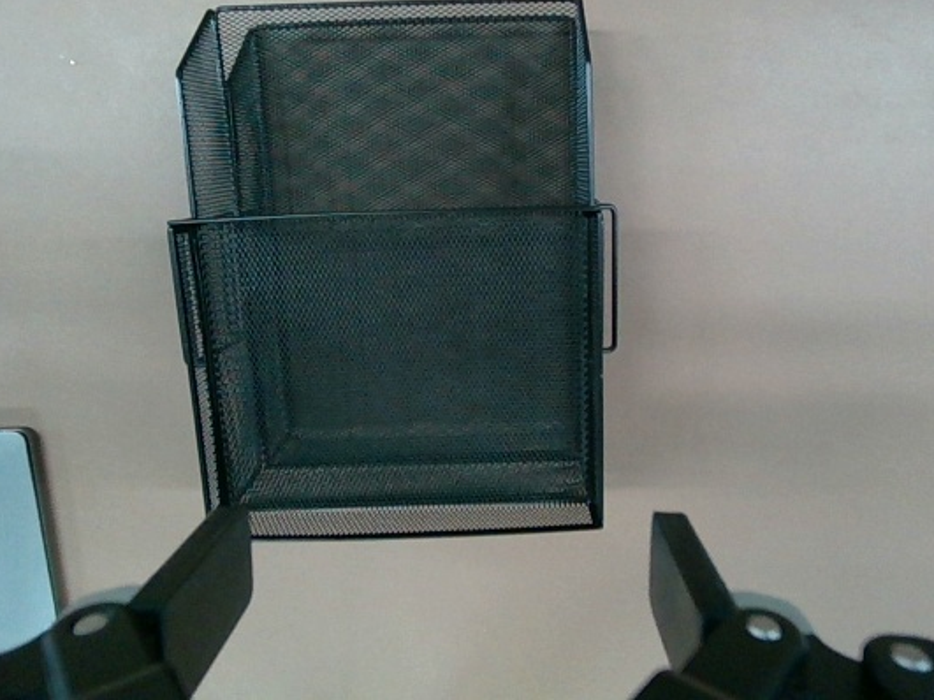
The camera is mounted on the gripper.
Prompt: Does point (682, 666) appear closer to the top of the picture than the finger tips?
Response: no

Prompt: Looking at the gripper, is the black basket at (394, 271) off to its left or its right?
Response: left

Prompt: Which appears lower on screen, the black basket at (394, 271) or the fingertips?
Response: the fingertips

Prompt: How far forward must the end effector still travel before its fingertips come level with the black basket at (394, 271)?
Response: 0.380 metres

